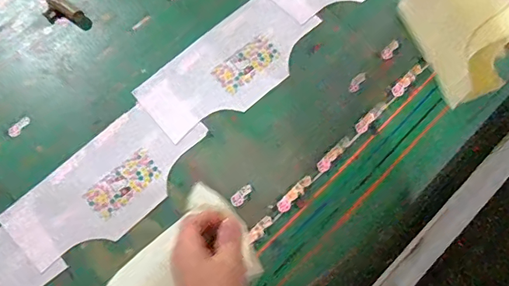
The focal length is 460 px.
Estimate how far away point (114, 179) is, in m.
0.632
